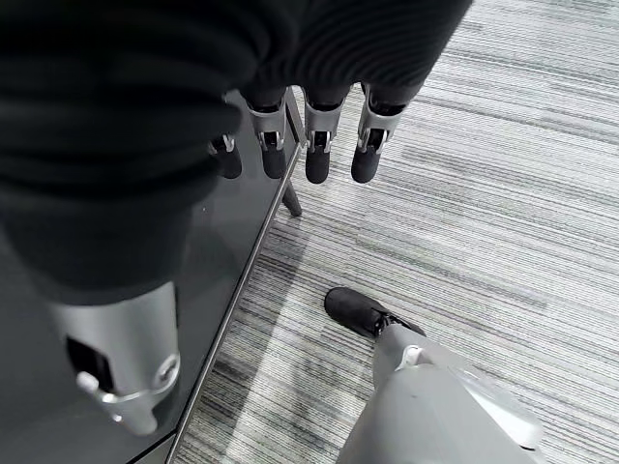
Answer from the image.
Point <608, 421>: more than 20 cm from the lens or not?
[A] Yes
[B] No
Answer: A
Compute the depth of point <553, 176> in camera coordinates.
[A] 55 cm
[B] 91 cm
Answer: A
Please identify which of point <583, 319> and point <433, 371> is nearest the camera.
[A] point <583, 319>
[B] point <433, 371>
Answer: B
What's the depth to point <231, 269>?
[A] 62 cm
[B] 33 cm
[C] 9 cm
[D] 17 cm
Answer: B
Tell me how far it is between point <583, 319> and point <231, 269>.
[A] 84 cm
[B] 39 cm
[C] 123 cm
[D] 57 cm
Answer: D
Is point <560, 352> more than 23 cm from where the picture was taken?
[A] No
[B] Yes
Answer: B
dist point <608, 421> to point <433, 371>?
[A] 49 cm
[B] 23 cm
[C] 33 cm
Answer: A
